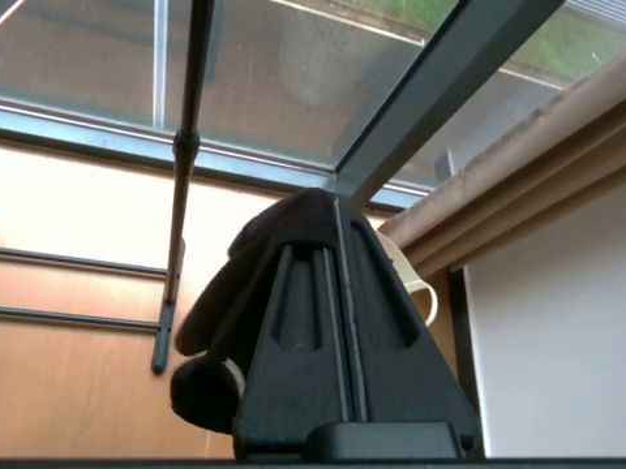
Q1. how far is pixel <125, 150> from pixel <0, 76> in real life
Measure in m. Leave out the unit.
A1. 0.368

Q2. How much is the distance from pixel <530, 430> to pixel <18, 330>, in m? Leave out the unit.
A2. 1.293

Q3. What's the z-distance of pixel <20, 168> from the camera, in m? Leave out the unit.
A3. 1.156

